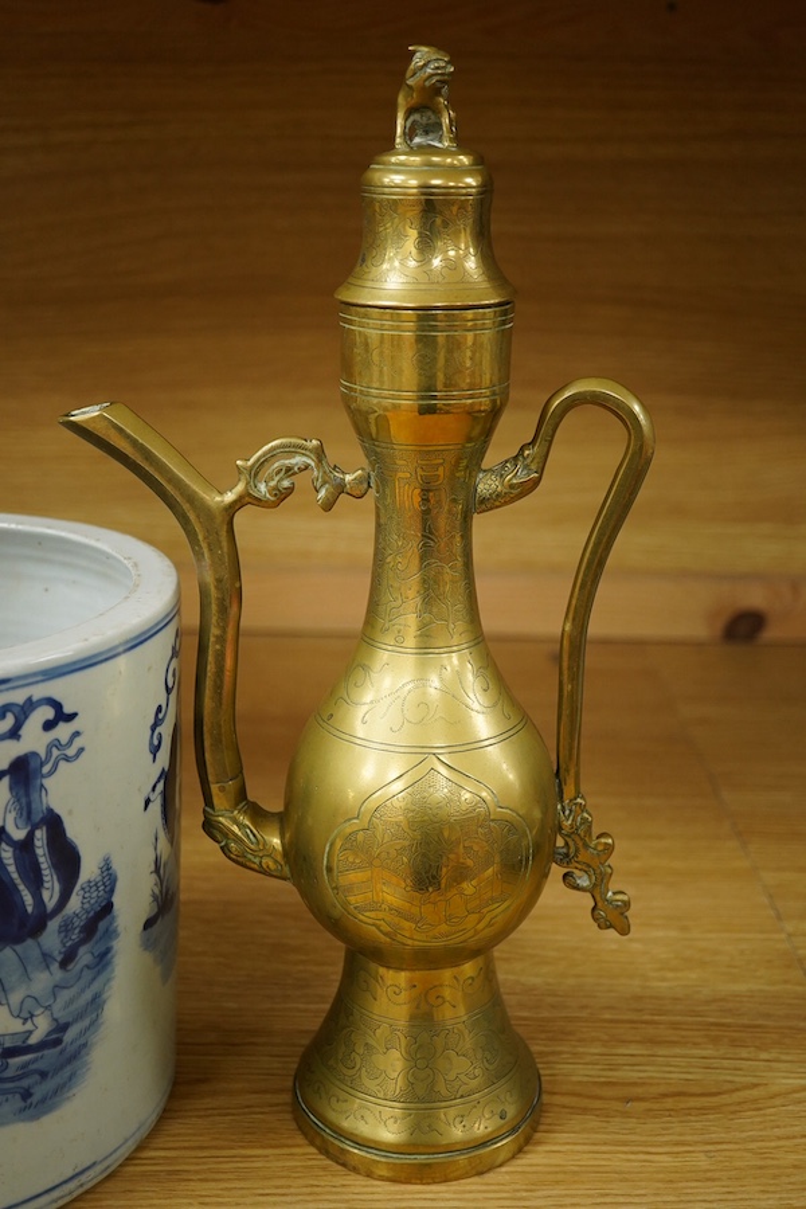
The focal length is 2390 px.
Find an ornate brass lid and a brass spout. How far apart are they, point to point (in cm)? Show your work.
Ornate brass lid: pixel (427, 208), depth ≈ 80.8 cm
Brass spout: pixel (218, 597), depth ≈ 86.2 cm
Difference across the image ≈ 15.1 cm
Depth difference = 86.2 − 80.8 = 5.4 cm
Distance = √(difference across the image² + depth difference²) = √(15.1² + 5.4²) = 16.0 cm
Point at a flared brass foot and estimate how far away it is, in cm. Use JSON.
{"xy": [418, 1075], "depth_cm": 87.0}
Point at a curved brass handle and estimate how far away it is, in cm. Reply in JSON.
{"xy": [576, 611], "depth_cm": 87.5}
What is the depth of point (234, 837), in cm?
88.4
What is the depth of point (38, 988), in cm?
81.5
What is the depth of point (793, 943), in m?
1.024
